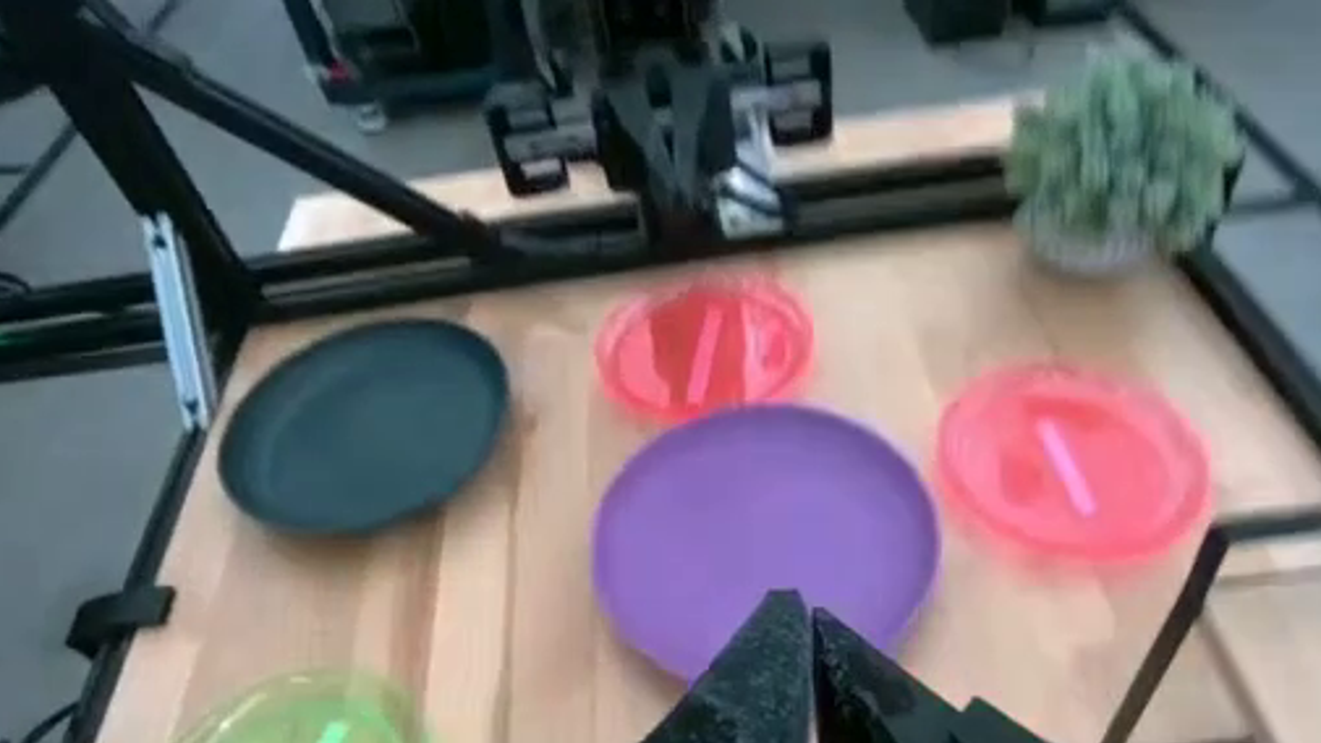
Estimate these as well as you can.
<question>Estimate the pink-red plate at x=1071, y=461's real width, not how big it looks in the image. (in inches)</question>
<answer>About 6.2 inches.</answer>
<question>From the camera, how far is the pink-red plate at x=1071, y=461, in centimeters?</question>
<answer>Its depth is about 51.6 centimeters.</answer>
